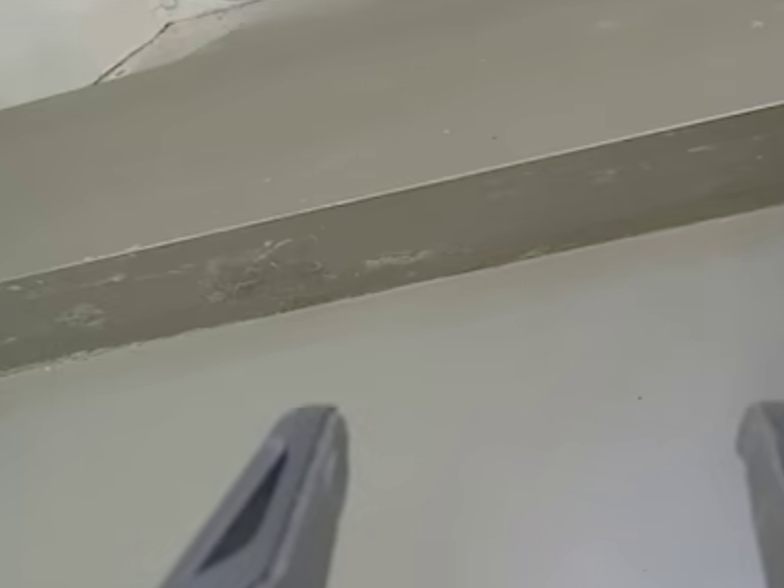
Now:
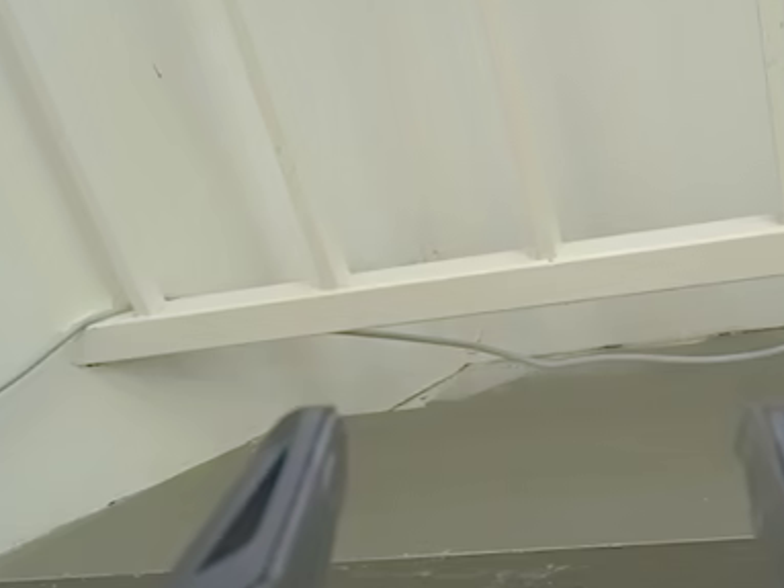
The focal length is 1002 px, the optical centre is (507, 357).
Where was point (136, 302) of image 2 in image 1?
out of view
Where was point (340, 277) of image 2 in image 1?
out of view
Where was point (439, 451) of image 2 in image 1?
[128, 128]
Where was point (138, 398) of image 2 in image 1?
out of view
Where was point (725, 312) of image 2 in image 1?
out of view
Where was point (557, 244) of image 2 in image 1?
out of view
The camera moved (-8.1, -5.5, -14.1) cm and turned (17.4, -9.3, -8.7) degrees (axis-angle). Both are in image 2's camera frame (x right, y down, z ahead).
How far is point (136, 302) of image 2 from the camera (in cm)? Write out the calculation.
Match in image 1: out of view, so can't triangulate
Depth ≈ 91.8 cm
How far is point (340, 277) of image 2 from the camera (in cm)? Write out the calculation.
Match in image 1: out of view, so can't triangulate
Depth ≈ 85.4 cm
